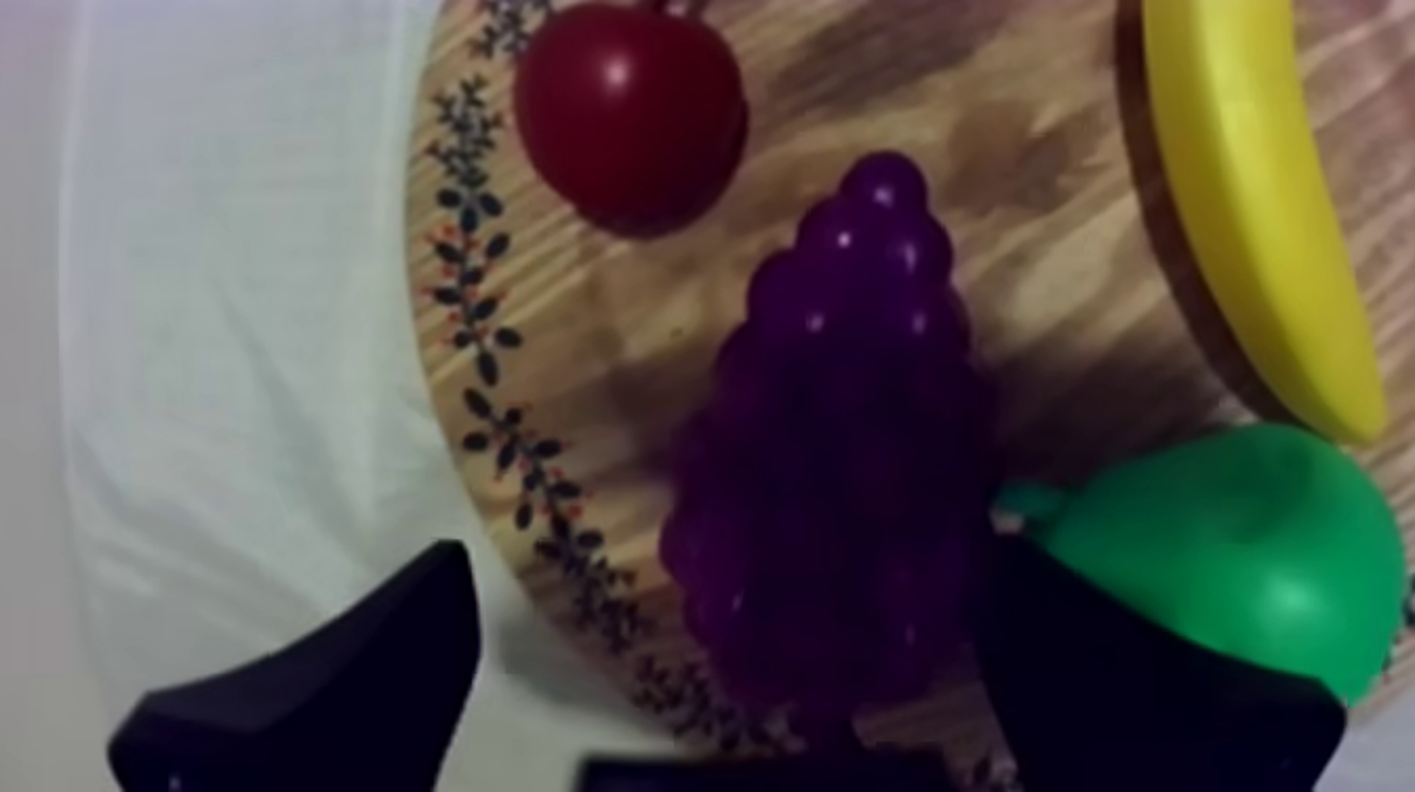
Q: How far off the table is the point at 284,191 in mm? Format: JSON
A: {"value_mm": 0}
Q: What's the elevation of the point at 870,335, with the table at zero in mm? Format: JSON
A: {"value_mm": 45}
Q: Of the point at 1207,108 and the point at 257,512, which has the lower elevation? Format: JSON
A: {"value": "point at 257,512"}
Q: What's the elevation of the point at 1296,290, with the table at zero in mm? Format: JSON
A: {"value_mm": 43}
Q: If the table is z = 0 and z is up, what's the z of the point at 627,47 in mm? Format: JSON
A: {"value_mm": 48}
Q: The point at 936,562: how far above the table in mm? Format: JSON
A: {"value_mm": 49}
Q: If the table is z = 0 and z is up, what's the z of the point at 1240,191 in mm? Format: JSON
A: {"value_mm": 43}
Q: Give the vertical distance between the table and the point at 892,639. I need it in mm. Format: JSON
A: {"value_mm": 52}
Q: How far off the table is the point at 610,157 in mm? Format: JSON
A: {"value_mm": 45}
